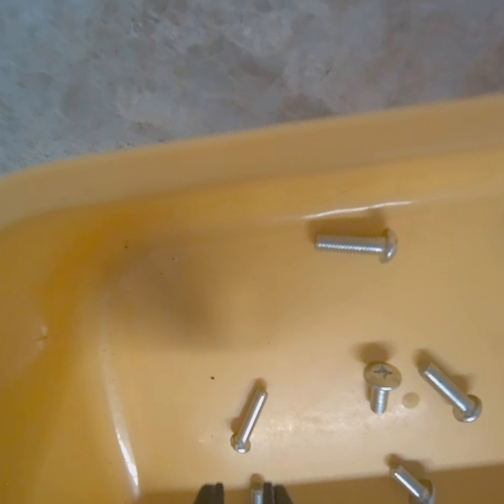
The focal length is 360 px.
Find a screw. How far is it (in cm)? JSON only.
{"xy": [382, 245], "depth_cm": 10.3}
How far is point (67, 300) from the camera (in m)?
0.105
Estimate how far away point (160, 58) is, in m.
0.097
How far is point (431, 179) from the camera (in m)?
0.097
